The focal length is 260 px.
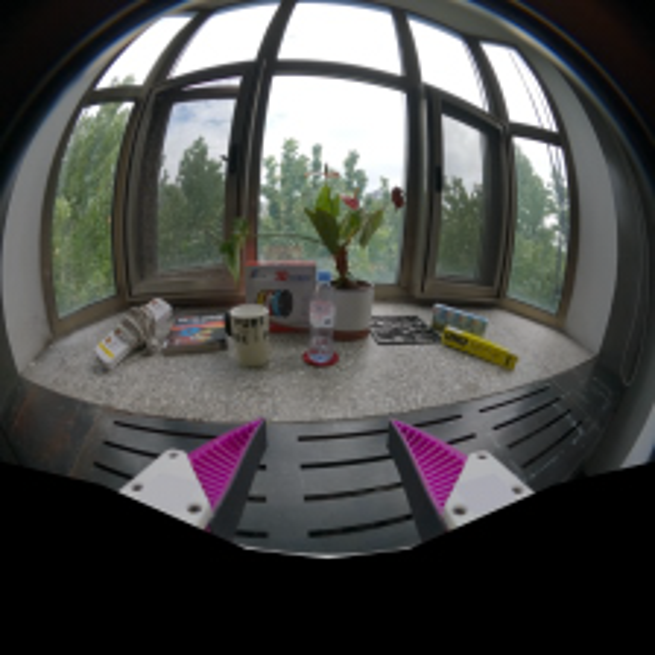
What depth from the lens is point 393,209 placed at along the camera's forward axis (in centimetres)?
103.5

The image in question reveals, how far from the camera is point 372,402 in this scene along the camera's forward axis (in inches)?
19.35

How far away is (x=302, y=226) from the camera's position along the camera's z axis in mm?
1011

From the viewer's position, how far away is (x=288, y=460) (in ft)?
1.139

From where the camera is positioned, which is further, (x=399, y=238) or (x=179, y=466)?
(x=399, y=238)

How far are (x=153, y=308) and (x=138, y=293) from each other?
37.0cm

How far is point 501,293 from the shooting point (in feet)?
3.881

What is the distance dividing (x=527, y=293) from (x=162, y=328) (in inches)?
68.36

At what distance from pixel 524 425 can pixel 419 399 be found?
262 mm

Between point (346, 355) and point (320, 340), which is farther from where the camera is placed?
point (346, 355)

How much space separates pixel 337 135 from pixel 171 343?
101.6 cm

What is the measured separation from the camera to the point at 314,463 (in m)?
0.347

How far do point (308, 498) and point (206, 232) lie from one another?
997 mm

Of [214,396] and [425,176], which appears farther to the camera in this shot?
[425,176]

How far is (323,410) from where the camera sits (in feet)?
1.510

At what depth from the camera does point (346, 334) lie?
74.0cm

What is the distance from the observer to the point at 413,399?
19.60 inches

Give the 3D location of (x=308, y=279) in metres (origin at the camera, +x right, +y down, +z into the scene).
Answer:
(-0.056, -0.137, 0.732)

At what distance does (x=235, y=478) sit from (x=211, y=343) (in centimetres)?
62.0

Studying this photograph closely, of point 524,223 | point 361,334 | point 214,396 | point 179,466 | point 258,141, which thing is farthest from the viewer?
point 524,223

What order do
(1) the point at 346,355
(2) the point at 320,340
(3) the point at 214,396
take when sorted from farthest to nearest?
(1) the point at 346,355 > (2) the point at 320,340 > (3) the point at 214,396

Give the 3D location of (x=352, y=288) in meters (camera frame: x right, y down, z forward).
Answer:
(0.074, -0.117, 0.767)

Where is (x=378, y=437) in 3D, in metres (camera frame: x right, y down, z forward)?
(0.086, 0.188, 0.402)
